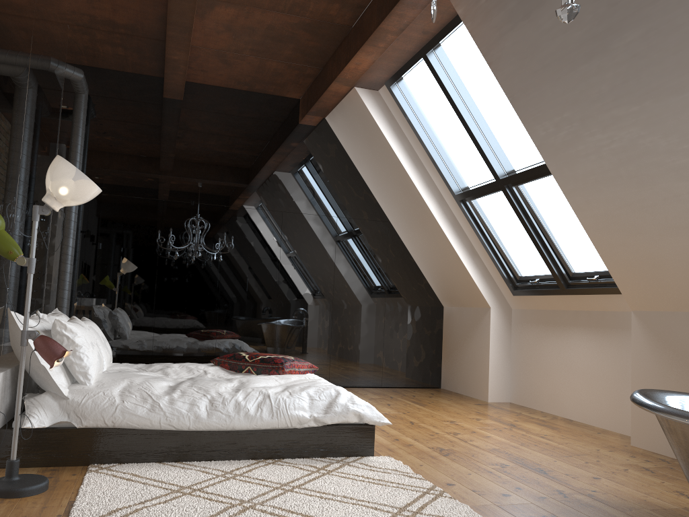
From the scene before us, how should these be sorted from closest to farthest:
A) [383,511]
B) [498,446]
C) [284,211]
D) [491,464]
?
[383,511], [491,464], [498,446], [284,211]

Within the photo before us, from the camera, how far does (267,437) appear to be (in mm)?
3503

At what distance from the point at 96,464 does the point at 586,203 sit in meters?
3.57

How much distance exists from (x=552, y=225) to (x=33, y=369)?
4.12 m

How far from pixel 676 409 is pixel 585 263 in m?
2.98

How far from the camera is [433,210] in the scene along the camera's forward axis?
6.29 meters

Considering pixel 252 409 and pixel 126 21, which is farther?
pixel 126 21

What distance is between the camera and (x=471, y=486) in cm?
317

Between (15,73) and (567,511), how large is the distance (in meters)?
4.01

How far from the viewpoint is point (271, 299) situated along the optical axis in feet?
22.3

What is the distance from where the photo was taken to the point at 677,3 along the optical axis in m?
2.92

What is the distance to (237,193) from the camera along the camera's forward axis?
6767mm

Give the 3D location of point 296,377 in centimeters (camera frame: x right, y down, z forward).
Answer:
(-34, 85, 425)

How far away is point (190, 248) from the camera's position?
657 cm

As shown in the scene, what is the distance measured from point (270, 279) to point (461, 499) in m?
4.24

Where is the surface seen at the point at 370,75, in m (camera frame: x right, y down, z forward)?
(0.25, -1.78, 5.79)

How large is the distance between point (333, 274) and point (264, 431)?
366 cm

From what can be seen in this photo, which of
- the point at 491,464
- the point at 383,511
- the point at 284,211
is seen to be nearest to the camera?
the point at 383,511

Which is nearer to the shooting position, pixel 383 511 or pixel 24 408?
pixel 383 511

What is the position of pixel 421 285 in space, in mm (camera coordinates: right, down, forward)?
(953, 337, 7384)

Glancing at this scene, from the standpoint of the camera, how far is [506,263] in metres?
6.18

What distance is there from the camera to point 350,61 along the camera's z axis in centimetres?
522

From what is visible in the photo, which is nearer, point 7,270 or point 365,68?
point 7,270
